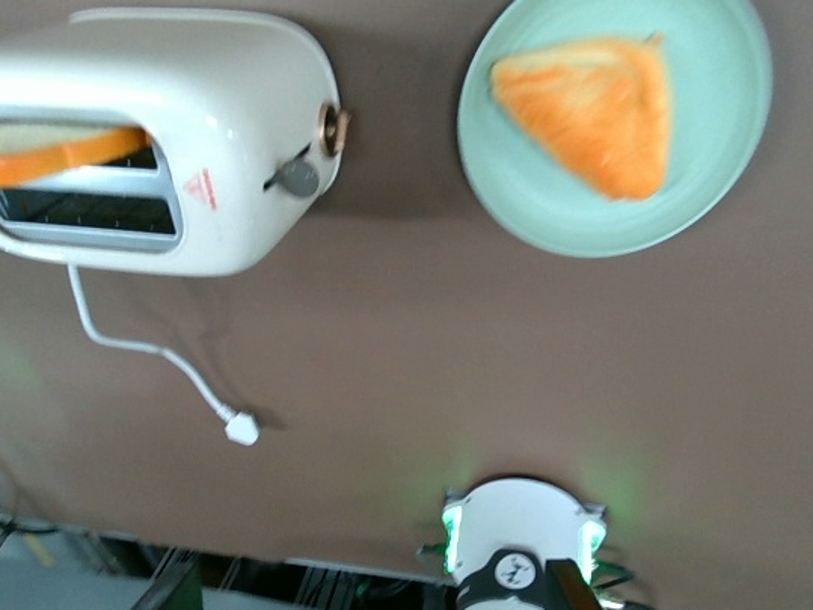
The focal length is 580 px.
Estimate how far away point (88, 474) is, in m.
0.85
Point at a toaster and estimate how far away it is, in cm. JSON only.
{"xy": [230, 91], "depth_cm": 31.8}
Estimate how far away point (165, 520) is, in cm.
88.2
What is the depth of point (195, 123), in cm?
30.9
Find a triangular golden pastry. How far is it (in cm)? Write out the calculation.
Position in the image: (592, 98)
Edges: (512, 117), (671, 117)
Size in the image = 671 - 512 = 159 px
True size ~ 10.5 cm
Depth = focal length * true size / size in the image = 580 * 10.5 / 159 = 38.3 cm
